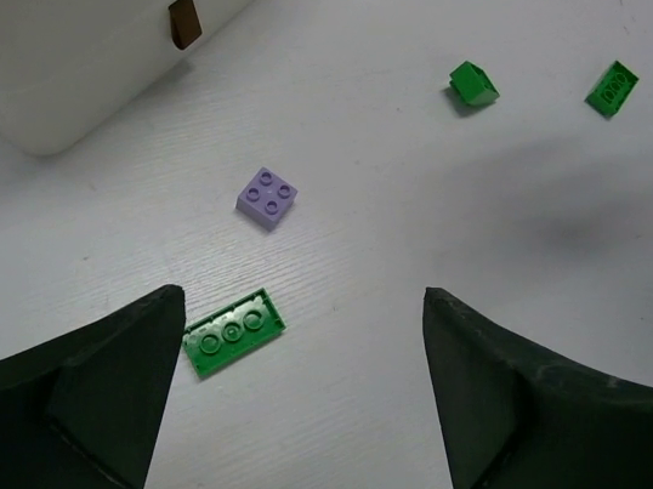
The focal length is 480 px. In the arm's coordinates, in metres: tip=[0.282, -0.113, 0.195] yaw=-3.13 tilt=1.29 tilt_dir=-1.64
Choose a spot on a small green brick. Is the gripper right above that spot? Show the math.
Small green brick: at (243, 327)
Going straight down, the gripper lands at: (241, 373)
Error right in the picture ≈ -0.001 m
Error up in the picture ≈ 0.029 m
Picture right, in the arm's axes = (cos(yaw), sin(yaw)) = (cos(-3.13), sin(-3.13)) = (-1.000, -0.012)
Picture up, in the arm's axes = (-sin(yaw), cos(yaw)) = (0.012, -1.000)
Move = error right × picture right + error up × picture up = -0.001 × (-1.000, -0.012) + 0.029 × (0.012, -1.000) = (0.001, -0.029) m
Target = tip + move = (0.282, -0.113) + (0.001, -0.029) = (0.283, -0.142) m
Length of the move = √(0.001² + (-0.029)²) = 0.029 m
Lined up (within 0.02 m)? 0.029 ≥ 0.02, so no
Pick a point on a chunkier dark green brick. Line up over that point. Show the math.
Chunkier dark green brick: at (471, 84)
Going straight down, the gripper lands at: (241, 373)
Error right in the picture ≈ 0.179 m
Error up in the picture ≈ 0.245 m
Picture right, in the arm's axes = (cos(yaw), sin(yaw)) = (cos(-3.13), sin(-3.13)) = (-1.000, -0.012)
Picture up, in the arm's axes = (-sin(yaw), cos(yaw)) = (0.012, -1.000)
Move = error right × picture right + error up × picture up = 0.179 × (-1.000, -0.012) + 0.245 × (0.012, -1.000) = (-0.176, -0.247) m
Target = tip + move = (0.282, -0.113) + (-0.176, -0.247) = (0.106, -0.360) m
Length of the move = √((-0.176)² + (-0.247)²) = 0.303 m
Lined up to begin with (within 0.02 m)? 0.303 ≥ 0.02, so no
